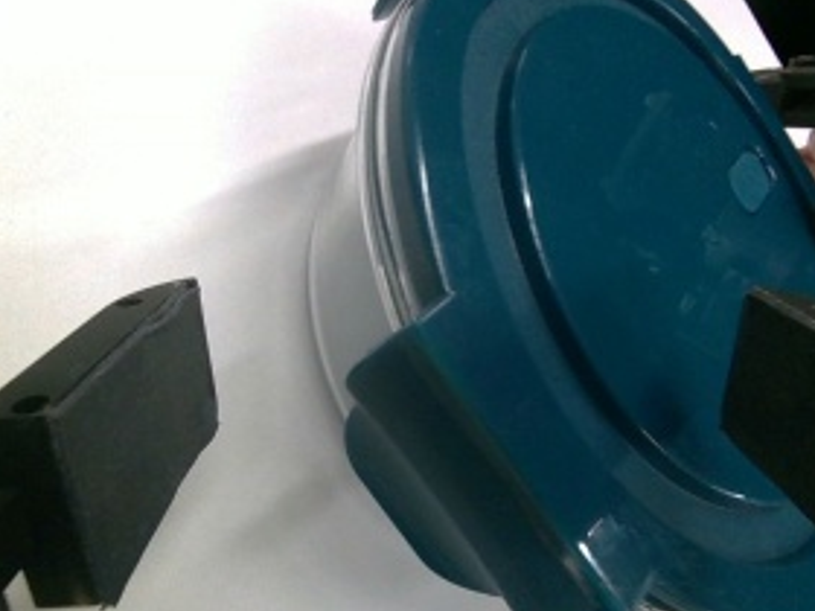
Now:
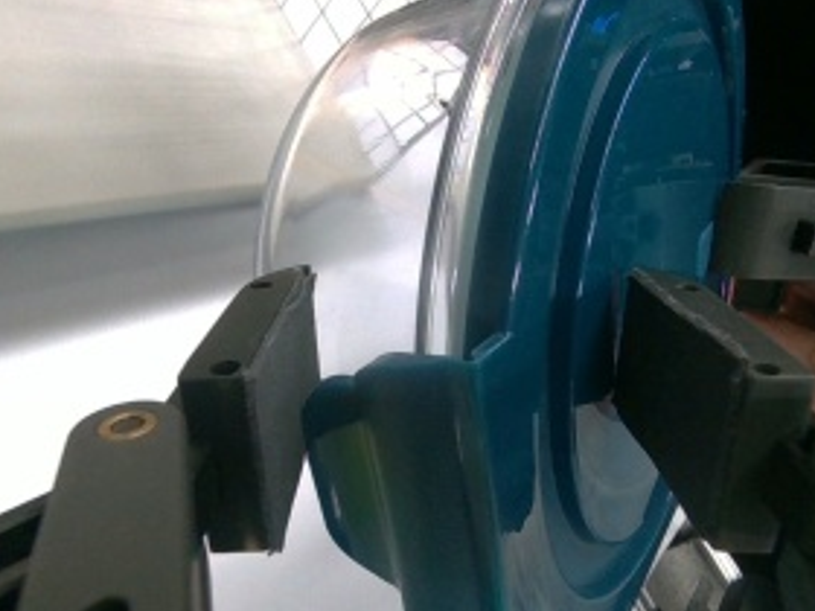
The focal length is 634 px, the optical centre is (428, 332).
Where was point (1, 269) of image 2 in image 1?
out of view
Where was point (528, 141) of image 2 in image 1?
moved
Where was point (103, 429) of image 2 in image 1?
on the gripper
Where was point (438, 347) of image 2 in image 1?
moved
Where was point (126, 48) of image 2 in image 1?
out of view
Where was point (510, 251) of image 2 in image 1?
moved
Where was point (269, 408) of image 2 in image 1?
on the gripper
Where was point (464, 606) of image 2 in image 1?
on the gripper
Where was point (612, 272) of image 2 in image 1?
moved
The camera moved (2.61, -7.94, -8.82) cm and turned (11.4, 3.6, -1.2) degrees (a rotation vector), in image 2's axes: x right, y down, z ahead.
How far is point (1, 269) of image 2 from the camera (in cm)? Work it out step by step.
Match in image 1: out of view, so can't triangulate
Estimated depth ≈ 23.1 cm
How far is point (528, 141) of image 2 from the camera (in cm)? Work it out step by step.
Match in image 1: it moved, so can't triangulate
Estimated depth ≈ 8.7 cm
